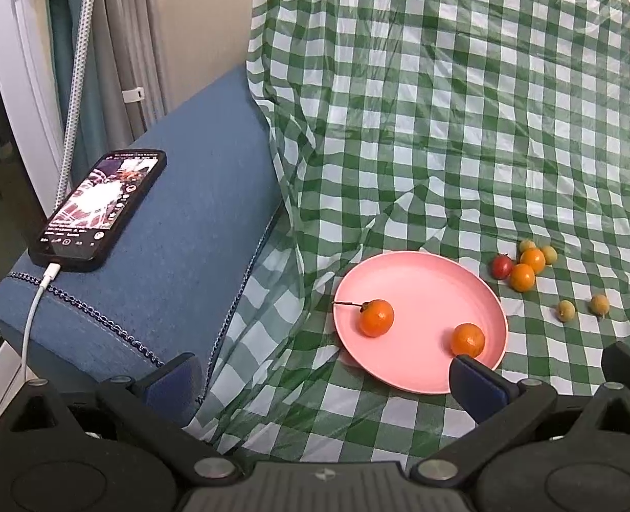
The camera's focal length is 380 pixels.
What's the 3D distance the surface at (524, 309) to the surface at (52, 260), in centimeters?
51.0 centimetres.
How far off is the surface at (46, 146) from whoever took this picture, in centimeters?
82.6 centimetres.
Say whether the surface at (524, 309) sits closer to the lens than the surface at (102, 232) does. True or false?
False.
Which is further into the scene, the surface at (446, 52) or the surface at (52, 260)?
The surface at (446, 52).
